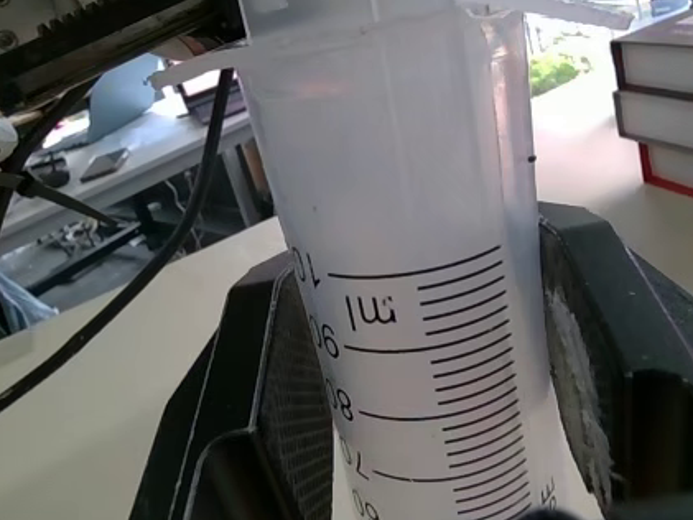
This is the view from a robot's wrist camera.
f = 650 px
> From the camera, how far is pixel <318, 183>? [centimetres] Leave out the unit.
7.3
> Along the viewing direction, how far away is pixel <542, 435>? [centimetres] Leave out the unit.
8.9
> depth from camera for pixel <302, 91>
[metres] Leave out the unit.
0.069
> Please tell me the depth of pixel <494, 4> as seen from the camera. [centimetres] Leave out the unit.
6.8
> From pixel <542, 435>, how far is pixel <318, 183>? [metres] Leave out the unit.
0.046
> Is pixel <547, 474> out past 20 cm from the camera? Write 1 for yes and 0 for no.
0
